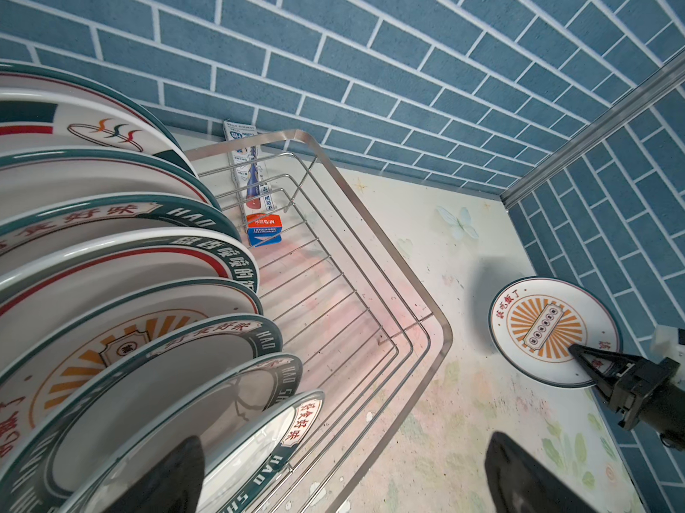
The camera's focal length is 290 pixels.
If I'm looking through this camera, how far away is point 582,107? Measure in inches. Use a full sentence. The camera is separated from point 582,107 by 23.9 inches.
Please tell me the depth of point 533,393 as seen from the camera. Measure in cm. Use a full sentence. From the lens, point 533,393 is about 51.0 centimeters away.
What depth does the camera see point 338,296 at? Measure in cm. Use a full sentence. From the lens, point 338,296 is about 42.2 centimeters away.
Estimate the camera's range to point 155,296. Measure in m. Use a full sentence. The depth of point 155,296 is 0.174 meters.
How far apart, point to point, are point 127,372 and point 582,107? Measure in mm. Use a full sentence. The straight-line distance between point 127,372 and point 582,107 is 825 millimeters.
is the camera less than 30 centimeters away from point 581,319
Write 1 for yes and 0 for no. 0
